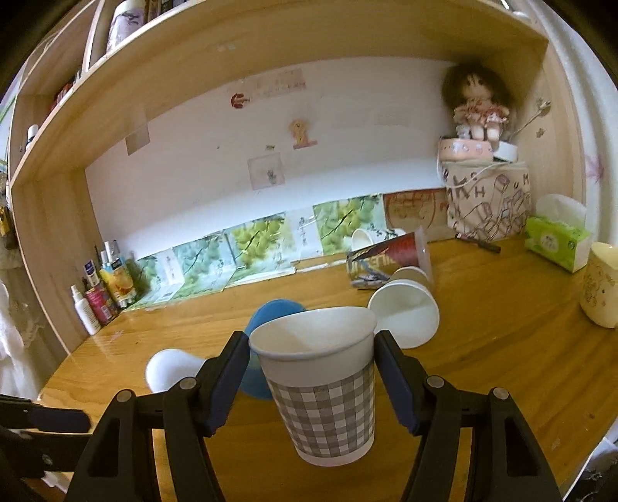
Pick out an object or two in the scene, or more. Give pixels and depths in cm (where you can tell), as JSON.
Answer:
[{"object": "printed cup", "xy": [386, 261], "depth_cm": 29.2}, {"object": "desk", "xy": [502, 348], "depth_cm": 17.4}, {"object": "cream mug", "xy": [601, 290]}, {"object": "plain paper cup", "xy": [406, 313], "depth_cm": 21.3}, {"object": "checked paper cup", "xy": [325, 390], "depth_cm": 9.0}, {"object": "printed bag", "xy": [485, 201], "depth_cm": 35.3}]

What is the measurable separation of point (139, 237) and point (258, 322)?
52.2cm

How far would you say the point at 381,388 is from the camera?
0.186 m

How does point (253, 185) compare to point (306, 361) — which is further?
point (253, 185)

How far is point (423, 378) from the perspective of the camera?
7.7cm

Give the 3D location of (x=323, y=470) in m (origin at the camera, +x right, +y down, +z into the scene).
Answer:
(0.007, 0.142, 0.128)

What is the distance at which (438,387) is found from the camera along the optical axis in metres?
0.068

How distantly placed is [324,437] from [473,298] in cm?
26.4

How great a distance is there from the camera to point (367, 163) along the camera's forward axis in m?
0.461

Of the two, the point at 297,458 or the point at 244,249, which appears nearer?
the point at 297,458

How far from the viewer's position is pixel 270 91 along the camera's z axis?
39.2 centimetres

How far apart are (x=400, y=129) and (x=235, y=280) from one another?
0.491m

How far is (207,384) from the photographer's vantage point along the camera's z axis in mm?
75

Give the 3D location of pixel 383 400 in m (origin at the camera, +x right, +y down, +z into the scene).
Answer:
(0.060, 0.108, 0.174)

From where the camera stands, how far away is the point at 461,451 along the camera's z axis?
0.108 m

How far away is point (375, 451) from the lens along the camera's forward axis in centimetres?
13.3

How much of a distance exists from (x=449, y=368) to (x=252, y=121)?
53.6 centimetres

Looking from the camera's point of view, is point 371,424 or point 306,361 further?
point 371,424
